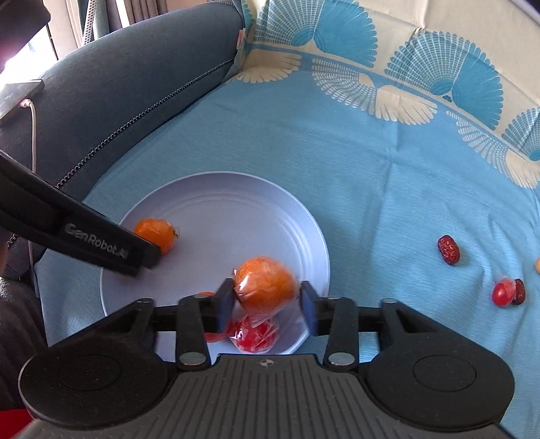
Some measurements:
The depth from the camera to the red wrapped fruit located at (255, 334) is 16 centimetres.
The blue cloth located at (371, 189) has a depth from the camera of 27 centimetres.
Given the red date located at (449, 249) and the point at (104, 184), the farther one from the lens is the point at (104, 184).
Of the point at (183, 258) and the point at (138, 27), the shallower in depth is the point at (183, 258).
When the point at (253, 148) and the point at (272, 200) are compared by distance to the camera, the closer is the point at (272, 200).
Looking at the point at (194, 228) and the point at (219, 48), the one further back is the point at (219, 48).
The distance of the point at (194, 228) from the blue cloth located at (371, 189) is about 19 centimetres.
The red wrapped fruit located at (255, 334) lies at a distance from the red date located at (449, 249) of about 20 centimetres.
